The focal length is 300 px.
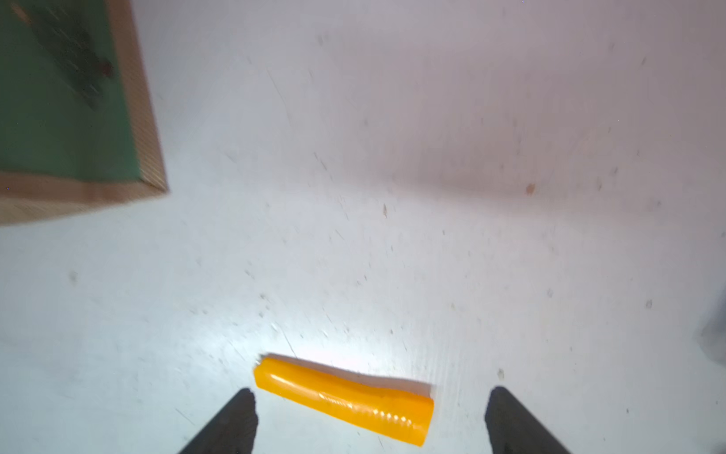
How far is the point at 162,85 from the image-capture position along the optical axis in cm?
22.5

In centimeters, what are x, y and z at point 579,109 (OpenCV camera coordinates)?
(16.3, -8.2, 22.0)

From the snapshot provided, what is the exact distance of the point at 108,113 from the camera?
0.216 meters

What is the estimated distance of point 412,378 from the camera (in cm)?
23.3

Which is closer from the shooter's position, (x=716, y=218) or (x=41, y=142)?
(x=41, y=142)

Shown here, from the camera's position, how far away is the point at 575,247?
22.6 centimetres

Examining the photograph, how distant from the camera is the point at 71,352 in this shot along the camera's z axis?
0.237m

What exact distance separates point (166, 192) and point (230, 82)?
3.54 inches

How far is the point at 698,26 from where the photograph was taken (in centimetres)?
21.8

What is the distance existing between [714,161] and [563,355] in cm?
18.1

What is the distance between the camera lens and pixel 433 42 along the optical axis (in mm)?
219

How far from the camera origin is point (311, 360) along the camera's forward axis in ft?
0.766

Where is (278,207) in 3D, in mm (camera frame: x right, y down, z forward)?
(-64, -13, 228)

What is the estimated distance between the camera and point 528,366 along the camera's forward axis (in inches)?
9.07

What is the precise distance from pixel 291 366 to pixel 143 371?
118 mm

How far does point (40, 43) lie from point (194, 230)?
0.128 m

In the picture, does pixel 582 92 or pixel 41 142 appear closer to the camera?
pixel 41 142

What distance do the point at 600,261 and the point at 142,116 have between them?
36.1cm

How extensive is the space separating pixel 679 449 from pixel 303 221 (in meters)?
0.352

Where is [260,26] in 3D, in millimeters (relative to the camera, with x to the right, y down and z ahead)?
(-74, -134, 221)

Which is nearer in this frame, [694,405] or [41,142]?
[41,142]
